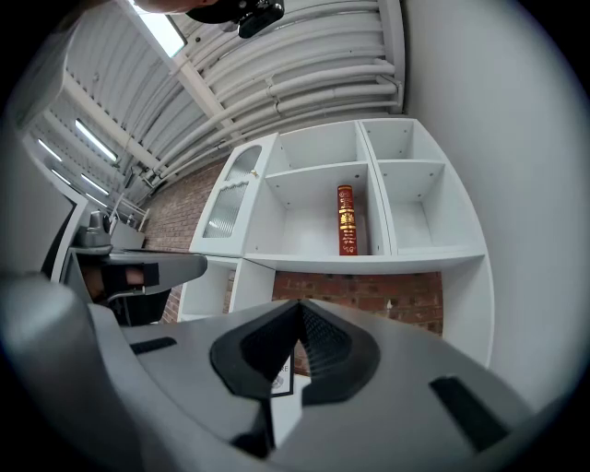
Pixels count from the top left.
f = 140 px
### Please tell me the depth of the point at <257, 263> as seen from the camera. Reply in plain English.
In camera coordinates, the point at <257, 263> has a depth of 46.0 cm.

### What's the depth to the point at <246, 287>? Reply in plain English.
The camera depth at the point at <246, 287> is 40.1 cm.

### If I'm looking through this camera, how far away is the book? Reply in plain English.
The book appears at a camera distance of 41.2 cm.

